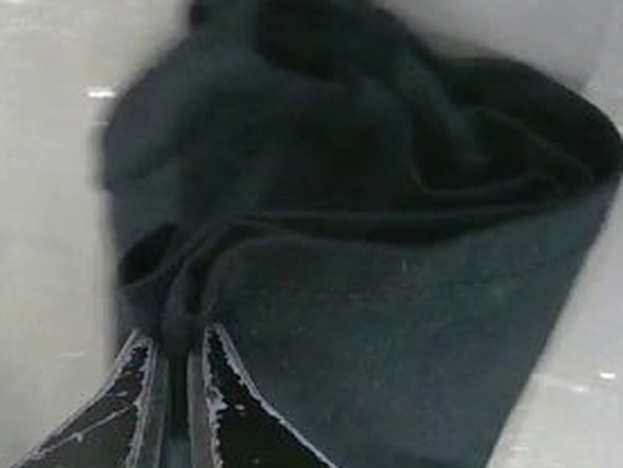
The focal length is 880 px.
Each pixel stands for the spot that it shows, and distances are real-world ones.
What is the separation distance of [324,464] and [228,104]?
0.278ft

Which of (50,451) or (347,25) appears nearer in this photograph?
(50,451)

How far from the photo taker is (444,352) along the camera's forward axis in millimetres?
176

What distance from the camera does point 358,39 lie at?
0.158m

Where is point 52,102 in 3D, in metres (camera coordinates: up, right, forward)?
(0.028, -0.054, 0.180)

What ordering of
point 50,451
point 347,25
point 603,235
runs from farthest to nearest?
point 603,235, point 347,25, point 50,451

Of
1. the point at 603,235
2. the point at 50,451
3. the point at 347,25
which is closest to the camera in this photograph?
the point at 50,451

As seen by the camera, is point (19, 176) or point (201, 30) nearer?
point (201, 30)

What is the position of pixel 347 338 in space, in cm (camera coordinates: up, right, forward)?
(-1.9, 0.6, 16.2)

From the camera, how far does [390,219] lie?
0.516ft

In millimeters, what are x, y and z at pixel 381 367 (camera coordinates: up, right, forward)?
(-25, 13, 170)

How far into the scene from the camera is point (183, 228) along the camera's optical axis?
161 millimetres

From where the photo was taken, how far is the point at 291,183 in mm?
161

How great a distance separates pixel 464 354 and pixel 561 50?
61mm

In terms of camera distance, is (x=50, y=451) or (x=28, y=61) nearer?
(x=50, y=451)

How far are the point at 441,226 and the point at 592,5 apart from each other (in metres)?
0.046

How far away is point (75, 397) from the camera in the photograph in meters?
0.221

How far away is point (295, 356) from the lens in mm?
160

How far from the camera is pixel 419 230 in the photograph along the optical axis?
0.521ft

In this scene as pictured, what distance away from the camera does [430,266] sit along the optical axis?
160 millimetres

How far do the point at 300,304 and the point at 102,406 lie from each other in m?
0.057

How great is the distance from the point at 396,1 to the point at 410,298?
54 mm
